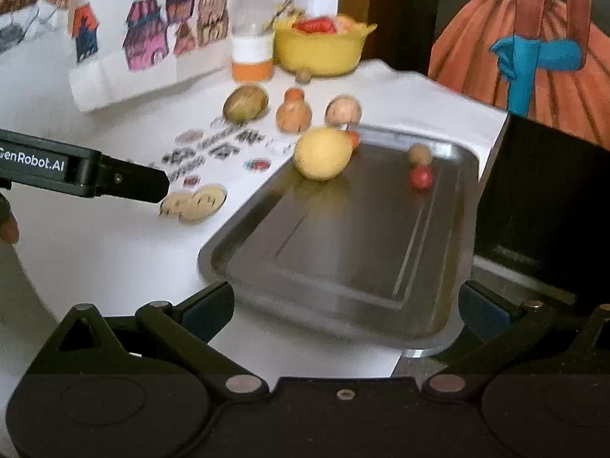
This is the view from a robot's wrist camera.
Operator: For this image, determine the depth of the brown nut-like ball at (419, 155).
[1] 8 inches
[2] 4 inches
[3] 2 inches
[4] 15 inches
Robot: [4]
Operator: Which would the camera see as farther away: the yellow lemon at (322, 154) or the steel tray at (356, 247)?
[1] the steel tray
[2] the yellow lemon
Robot: [2]
Operator: How far away from the viewer does the yellow bowl at (319, 49) sit?
[1] 46 inches
[2] 23 inches
Robot: [2]
Operator: Determine whether the green-brown mango at (246, 104) or the red cherry tomato at (421, 177) is closer to the camera.
[1] the red cherry tomato
[2] the green-brown mango
Robot: [1]
Operator: Quick one: is the peach-coloured fruit at (343, 111) under 1 inch wide?
[1] Yes
[2] No
Robot: [2]
